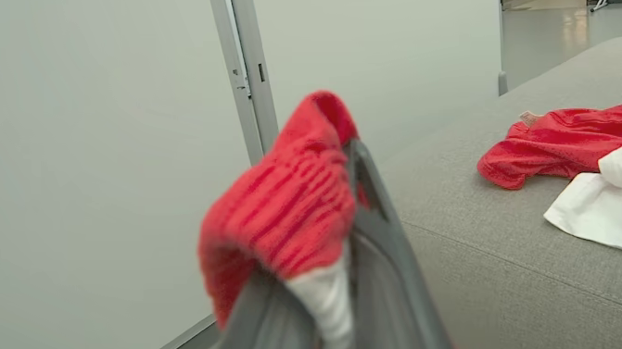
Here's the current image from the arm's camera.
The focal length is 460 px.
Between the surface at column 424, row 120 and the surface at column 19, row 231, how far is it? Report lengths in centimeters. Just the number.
93.4

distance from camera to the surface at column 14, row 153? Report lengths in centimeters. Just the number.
60.5

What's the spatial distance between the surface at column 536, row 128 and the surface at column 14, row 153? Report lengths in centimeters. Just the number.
67.8

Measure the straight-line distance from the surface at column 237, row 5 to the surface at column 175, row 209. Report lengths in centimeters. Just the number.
37.2

